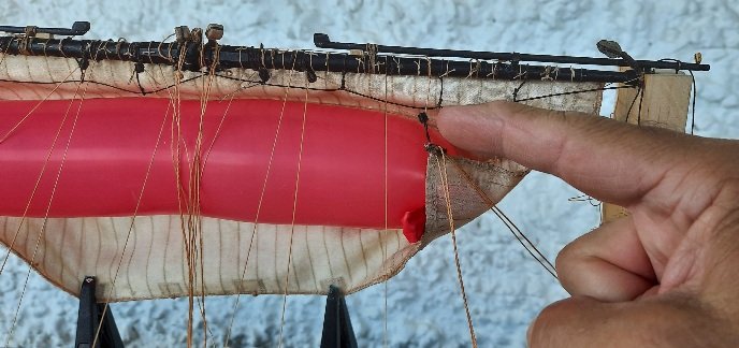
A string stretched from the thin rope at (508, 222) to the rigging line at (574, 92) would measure 4.5 inches.
